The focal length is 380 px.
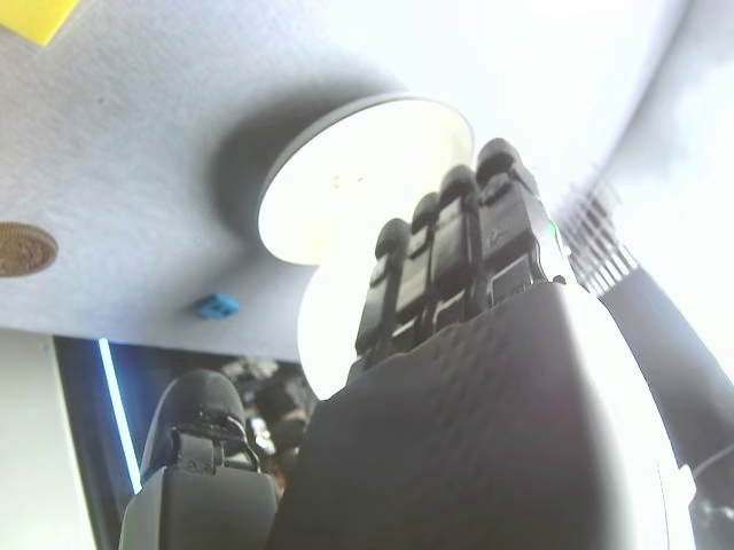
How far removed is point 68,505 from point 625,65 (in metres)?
0.82

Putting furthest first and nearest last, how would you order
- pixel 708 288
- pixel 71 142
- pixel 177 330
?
pixel 708 288, pixel 177 330, pixel 71 142

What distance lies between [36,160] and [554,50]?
378mm

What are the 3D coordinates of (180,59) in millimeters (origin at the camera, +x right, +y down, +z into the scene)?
(-102, -113, 180)

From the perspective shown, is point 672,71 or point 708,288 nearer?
point 672,71

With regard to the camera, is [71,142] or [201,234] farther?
[201,234]

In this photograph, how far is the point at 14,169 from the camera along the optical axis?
181mm

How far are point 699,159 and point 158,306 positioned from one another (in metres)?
0.65

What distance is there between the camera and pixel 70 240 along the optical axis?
0.24 m

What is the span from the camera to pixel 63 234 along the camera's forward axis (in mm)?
230

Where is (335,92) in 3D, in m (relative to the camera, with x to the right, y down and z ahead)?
(-0.037, -0.129, 0.243)

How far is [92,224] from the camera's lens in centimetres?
23.5

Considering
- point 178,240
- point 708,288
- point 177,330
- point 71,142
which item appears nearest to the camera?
point 71,142

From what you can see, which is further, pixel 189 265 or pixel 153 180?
pixel 189 265

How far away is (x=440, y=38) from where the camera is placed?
0.25 meters

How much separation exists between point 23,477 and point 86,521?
0.290 feet

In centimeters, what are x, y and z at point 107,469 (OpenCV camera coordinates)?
(-38.1, 23.7, 49.7)

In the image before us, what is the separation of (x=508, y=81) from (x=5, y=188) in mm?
355

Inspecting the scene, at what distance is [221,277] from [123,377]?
39.0 cm

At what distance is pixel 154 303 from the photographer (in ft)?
1.12

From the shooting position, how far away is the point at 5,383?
0.46 m

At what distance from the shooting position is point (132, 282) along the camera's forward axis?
302 millimetres

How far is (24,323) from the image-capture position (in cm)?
27.6
